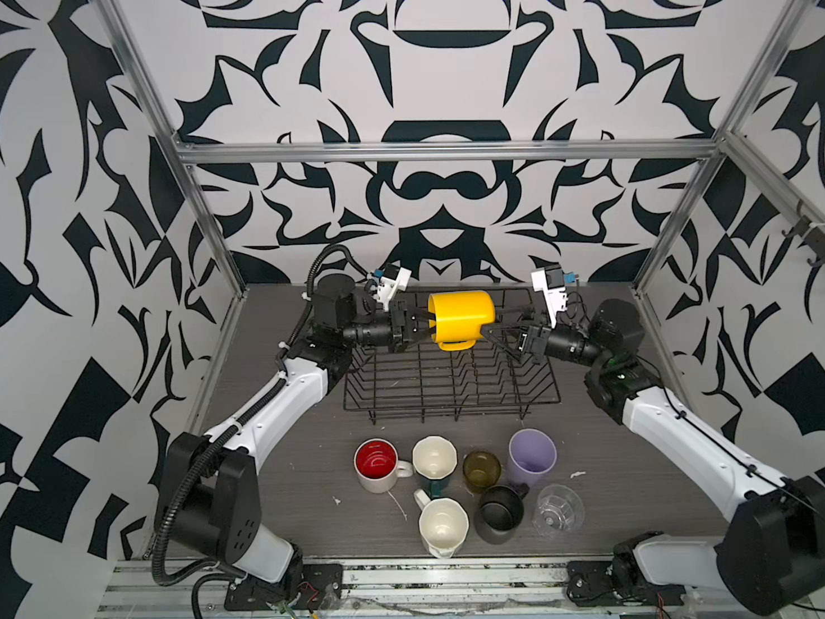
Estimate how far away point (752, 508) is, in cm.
41.9
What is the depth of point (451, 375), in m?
1.014
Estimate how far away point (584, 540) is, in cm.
80.2
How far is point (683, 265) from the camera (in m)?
1.103
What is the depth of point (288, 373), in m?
0.573
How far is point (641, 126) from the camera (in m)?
0.940
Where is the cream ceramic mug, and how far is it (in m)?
(443, 523), 0.811 m
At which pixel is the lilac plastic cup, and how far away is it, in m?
(531, 450), 0.814 m
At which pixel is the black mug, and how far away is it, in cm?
(497, 517), 82.9 cm
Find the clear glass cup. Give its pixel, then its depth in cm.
(560, 511), 83.1 cm
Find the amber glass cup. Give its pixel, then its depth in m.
(482, 471), 0.876 m
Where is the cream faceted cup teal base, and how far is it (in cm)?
(435, 461), 87.8 cm
